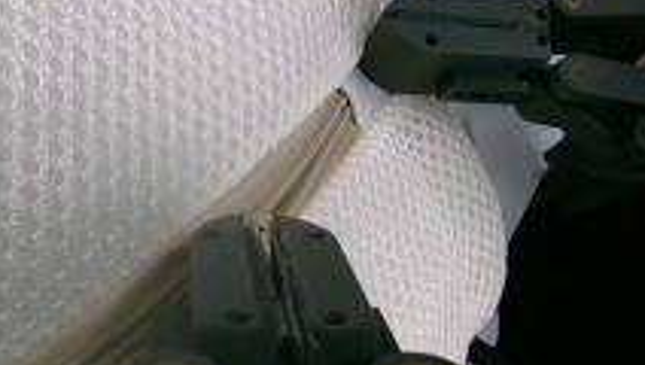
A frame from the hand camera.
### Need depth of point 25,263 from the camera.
0.087 meters

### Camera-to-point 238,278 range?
0.085 meters

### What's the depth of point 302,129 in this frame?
0.147 meters

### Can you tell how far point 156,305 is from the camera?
0.092 meters

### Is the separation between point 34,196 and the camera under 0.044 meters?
no

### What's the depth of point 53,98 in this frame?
0.095 meters

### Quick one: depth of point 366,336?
0.077 meters

